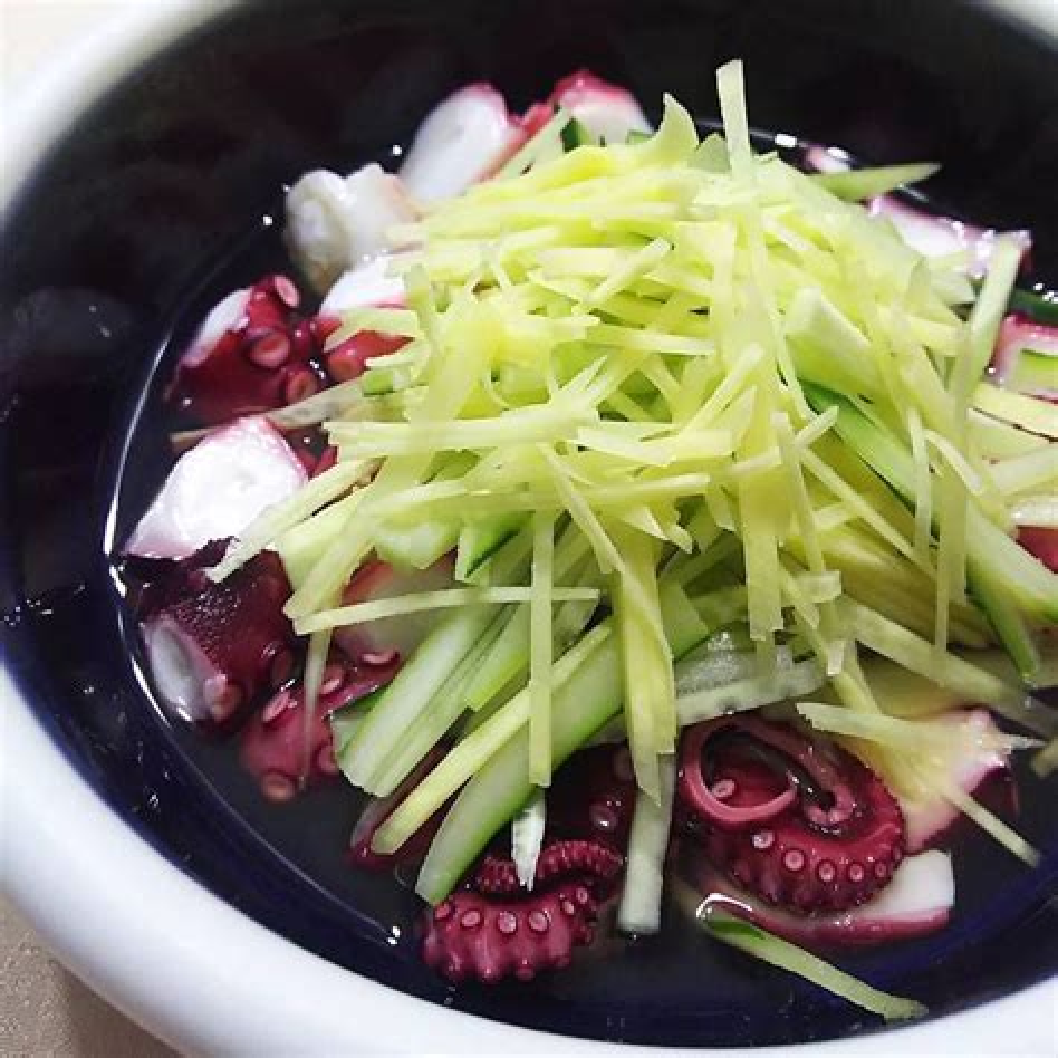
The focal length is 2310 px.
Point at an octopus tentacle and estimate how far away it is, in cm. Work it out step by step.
Location: (559, 882)
Opposite edges: (456, 980), (630, 766)
Size in pixels = √((630 - 456)² + (980 - 766)²) = 276 px
True size ≈ 3.3 cm
Distance = focal length × true size / size in pixels = 2310 × 3.3 / 276 = 27.6 cm
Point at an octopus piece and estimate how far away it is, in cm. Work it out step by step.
Location: (853, 925)
Opposite edges: (699, 911), (954, 905)
Size in pixels = √((954 - 699)² + (911 - 905)²) = 255 px
True size ≈ 3.2 cm
Distance = focal length × true size / size in pixels = 2310 × 3.2 / 255 = 29.0 cm
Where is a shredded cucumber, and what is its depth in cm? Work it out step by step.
Location: (806, 967)
Opposite edges: (699, 916), (920, 1016)
Size in pixels = √((920 - 699)² + (1016 - 916)²) = 243 px
True size ≈ 3.0 cm
Distance = focal length × true size / size in pixels = 2310 × 3.0 / 243 = 28.5 cm
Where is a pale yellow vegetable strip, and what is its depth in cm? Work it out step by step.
Location: (434, 603)
Opposite edges: (295, 621), (597, 590)
Size in pixels = √((597 - 295)² + (621 - 590)²) = 304 px
True size ≈ 3.7 cm
Distance = focal length × true size / size in pixels = 2310 × 3.7 / 304 = 28.1 cm
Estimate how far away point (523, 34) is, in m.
0.356
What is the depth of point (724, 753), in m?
0.294
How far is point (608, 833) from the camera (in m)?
0.287
